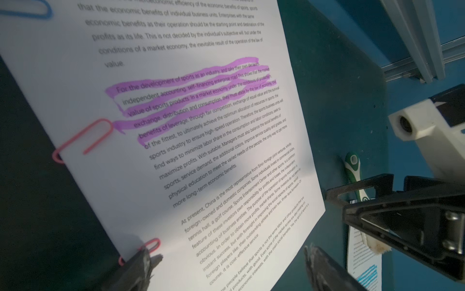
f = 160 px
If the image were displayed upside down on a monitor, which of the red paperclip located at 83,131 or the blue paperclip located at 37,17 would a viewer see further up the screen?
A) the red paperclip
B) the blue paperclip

A

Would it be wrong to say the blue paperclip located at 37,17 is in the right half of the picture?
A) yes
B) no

A

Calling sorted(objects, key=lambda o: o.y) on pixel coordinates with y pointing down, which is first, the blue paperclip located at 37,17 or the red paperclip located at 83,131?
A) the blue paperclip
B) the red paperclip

A

